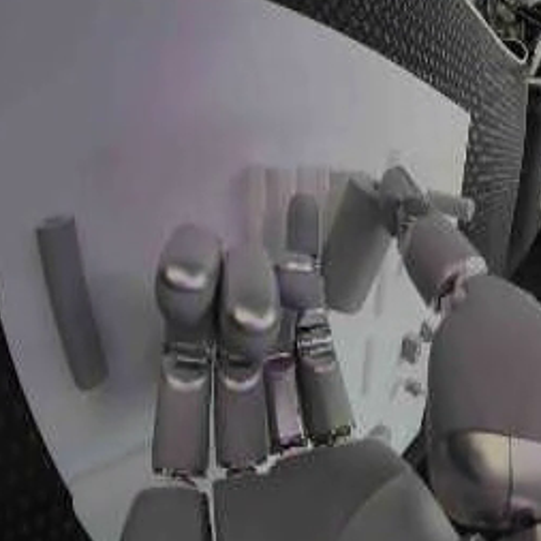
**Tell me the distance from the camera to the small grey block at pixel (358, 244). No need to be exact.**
Approximately 14 centimetres.

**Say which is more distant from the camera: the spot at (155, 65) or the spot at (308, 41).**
I think the spot at (308, 41).

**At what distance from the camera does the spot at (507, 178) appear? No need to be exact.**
Its depth is about 40 centimetres.

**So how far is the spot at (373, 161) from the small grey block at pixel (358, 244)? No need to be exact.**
Somewhere around 6 centimetres.

